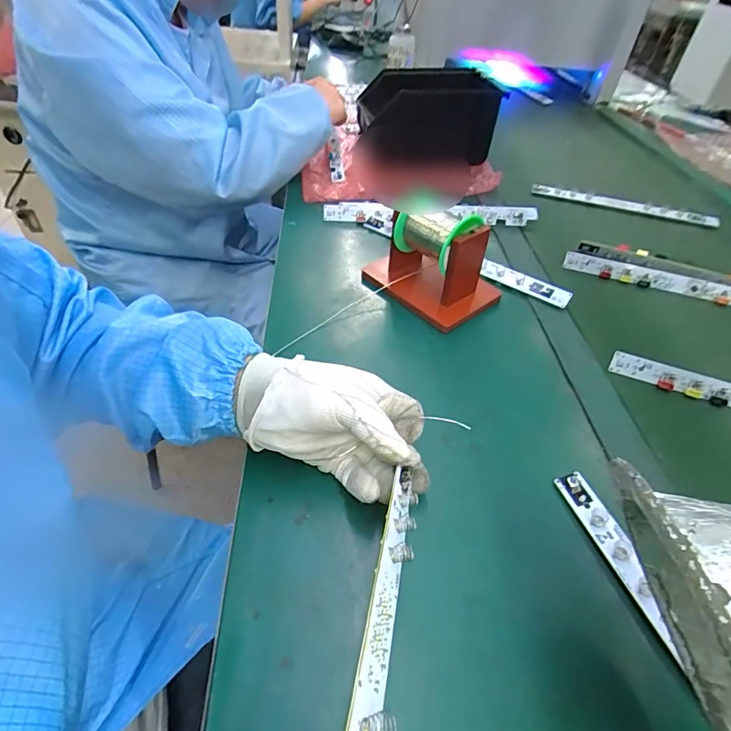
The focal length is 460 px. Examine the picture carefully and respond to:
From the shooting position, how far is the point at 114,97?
575mm

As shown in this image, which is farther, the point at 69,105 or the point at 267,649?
the point at 69,105

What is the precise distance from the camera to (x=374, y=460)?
13.38 inches

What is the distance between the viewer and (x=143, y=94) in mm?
583

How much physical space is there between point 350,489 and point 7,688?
7.81 inches

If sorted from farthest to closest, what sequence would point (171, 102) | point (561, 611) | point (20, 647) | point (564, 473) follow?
point (171, 102)
point (564, 473)
point (561, 611)
point (20, 647)

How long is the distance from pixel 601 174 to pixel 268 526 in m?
1.142

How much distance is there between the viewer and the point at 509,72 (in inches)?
51.48

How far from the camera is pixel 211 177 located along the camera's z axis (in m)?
0.618

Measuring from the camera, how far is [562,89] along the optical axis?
4.272 ft

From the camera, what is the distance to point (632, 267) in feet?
1.933

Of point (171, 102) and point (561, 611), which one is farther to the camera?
point (171, 102)

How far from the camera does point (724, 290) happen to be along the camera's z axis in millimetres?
570

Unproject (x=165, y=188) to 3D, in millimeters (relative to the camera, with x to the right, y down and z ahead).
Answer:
(-282, -249, 643)

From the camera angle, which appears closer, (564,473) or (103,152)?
(564,473)

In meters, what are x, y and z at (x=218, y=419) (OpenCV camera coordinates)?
(-0.107, 0.039, 0.330)

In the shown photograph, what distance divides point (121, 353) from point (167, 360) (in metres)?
0.037

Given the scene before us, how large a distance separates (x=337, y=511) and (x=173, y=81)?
61.7 centimetres

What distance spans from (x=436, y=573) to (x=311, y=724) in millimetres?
116

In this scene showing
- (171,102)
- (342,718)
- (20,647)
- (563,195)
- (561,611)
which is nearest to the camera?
(20,647)

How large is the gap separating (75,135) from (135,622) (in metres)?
0.641

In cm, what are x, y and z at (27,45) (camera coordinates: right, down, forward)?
(-44.5, -42.1, 60.1)

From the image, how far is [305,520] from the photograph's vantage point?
32.9 cm
